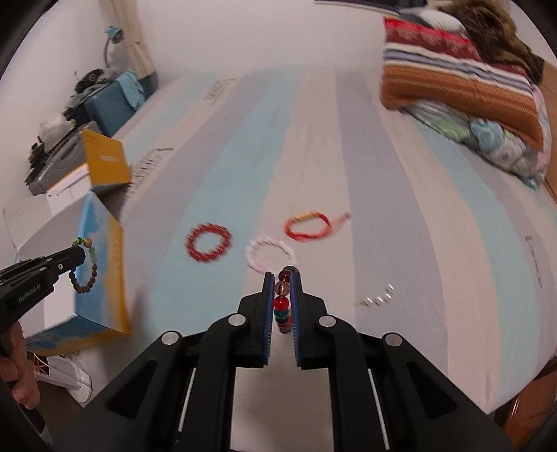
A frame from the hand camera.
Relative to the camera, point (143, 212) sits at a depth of 38.2 centimetres.
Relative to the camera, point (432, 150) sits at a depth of 49.2 centimetres.
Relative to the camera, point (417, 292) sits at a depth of 25.7 centimetres.
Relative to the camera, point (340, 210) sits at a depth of 35.6 centimetres.
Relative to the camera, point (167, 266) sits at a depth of 30.4 centimetres.
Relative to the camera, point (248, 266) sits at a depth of 30.0 centimetres.
